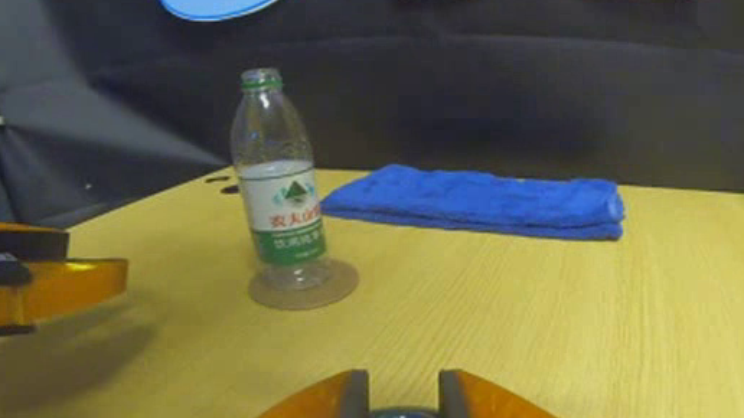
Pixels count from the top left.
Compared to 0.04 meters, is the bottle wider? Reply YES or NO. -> YES
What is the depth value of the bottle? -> 0.357 meters
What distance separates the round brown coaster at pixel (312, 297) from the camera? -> 0.403 meters
